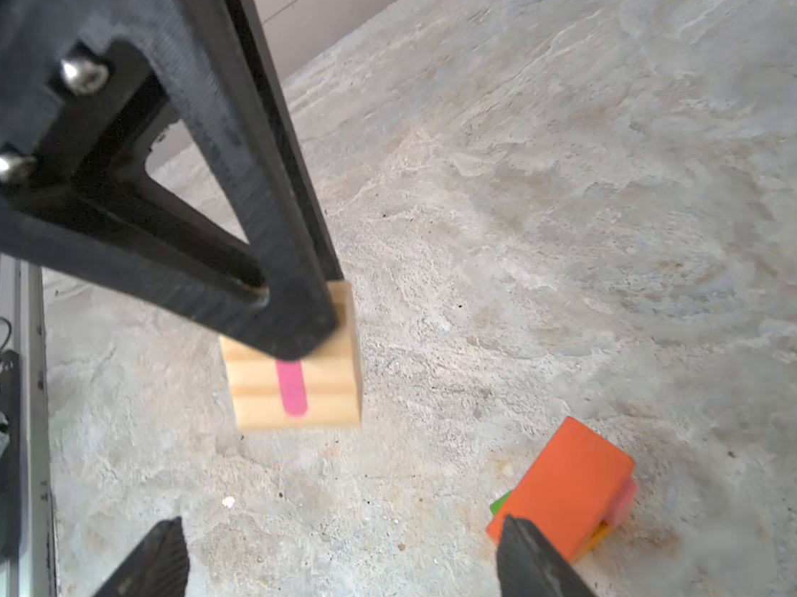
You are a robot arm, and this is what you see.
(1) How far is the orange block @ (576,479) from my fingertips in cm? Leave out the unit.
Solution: 14.5
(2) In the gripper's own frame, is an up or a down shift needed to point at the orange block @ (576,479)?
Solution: down
